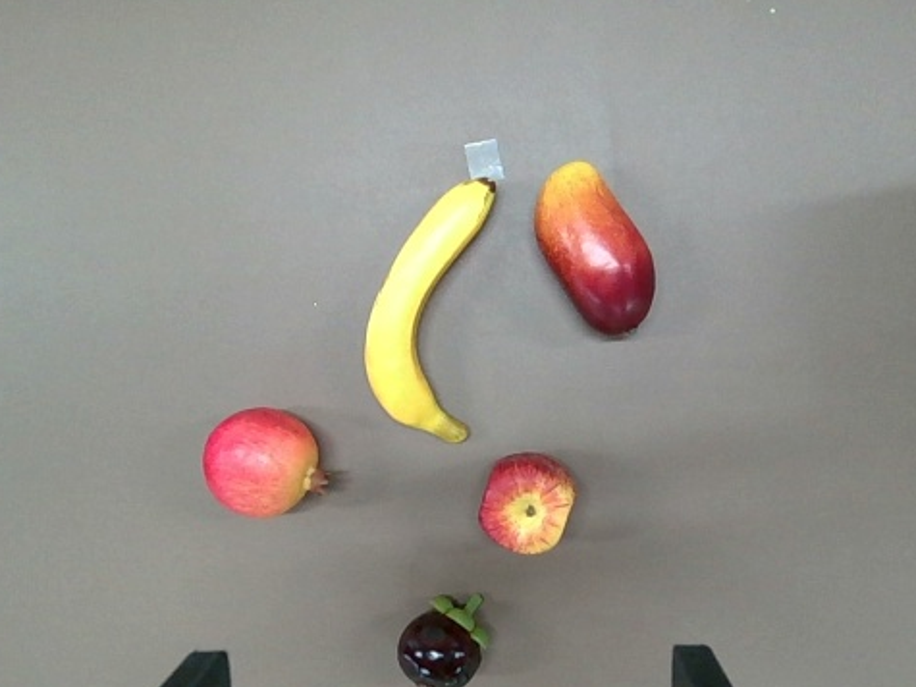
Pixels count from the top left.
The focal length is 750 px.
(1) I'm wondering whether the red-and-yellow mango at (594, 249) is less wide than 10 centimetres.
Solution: Yes
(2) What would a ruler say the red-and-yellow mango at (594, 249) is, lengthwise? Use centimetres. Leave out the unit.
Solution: 11.4
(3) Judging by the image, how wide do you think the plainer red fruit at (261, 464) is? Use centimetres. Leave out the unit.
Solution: 8.0
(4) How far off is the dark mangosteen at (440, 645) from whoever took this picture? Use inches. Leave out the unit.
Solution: 21.0
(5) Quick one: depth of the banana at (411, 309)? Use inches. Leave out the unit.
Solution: 20.4
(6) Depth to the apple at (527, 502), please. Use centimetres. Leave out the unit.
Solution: 50.4
